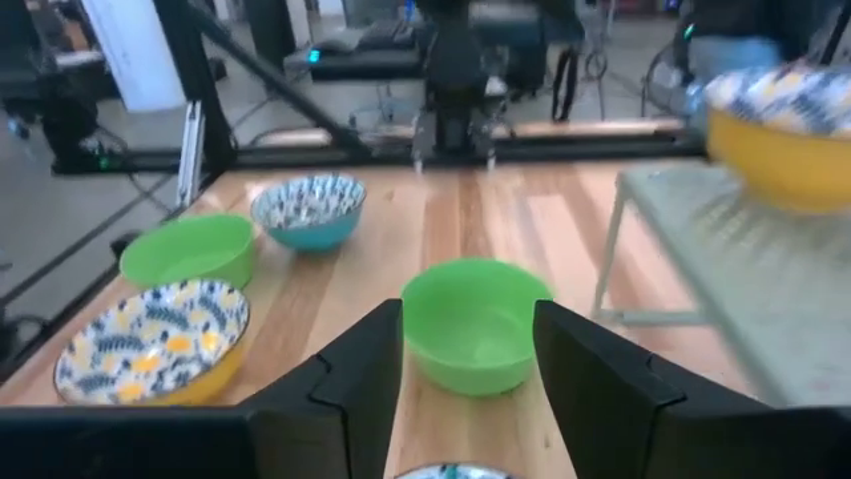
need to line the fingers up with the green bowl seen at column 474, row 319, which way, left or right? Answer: right
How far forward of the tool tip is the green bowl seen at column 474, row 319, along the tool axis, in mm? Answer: 231
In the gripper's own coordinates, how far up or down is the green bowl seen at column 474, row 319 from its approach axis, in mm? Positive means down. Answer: 136
